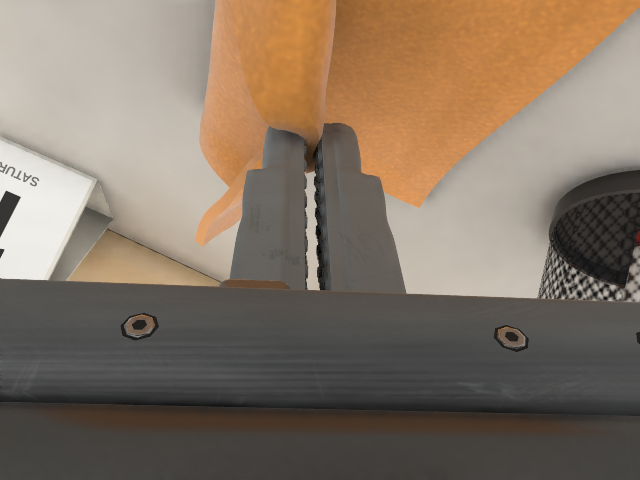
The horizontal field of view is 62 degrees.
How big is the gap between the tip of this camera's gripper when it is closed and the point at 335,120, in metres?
0.079

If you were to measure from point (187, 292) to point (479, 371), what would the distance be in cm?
4.1

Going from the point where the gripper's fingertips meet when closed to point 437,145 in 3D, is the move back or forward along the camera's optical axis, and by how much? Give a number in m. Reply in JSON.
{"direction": "forward", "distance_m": 0.061}

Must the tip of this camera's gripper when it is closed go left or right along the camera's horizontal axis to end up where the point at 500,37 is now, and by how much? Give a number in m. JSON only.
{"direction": "right", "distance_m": 0.059}

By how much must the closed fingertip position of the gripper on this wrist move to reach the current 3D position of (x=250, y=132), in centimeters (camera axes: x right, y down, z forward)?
(-2.5, -1.7, 5.7)

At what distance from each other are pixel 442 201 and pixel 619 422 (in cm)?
20.9

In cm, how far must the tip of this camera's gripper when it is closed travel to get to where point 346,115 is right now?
7.4

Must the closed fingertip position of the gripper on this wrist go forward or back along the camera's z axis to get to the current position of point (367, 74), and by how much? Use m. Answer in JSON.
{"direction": "forward", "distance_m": 0.042}

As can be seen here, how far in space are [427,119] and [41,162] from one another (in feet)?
1.065

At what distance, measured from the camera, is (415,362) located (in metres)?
0.070

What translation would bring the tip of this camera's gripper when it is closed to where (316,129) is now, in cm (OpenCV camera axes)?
(0.2, -0.3, -2.0)

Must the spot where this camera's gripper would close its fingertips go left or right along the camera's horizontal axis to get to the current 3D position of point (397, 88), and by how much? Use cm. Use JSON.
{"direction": "right", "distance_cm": 3.2}

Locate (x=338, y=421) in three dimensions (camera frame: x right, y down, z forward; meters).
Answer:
(0.002, 0.021, 0.061)

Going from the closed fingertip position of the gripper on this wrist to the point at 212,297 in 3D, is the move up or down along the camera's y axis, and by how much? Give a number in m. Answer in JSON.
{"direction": "down", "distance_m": 0.035}

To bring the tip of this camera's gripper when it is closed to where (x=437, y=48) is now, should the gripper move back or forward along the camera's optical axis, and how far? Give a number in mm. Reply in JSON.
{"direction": "forward", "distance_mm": 19}

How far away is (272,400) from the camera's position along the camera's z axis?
64mm

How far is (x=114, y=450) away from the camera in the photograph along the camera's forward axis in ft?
0.184

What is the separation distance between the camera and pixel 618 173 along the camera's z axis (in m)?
0.204

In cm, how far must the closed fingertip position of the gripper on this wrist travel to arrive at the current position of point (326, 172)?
3.1

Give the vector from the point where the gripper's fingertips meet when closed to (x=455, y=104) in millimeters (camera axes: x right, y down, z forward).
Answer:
(53, -24, 38)
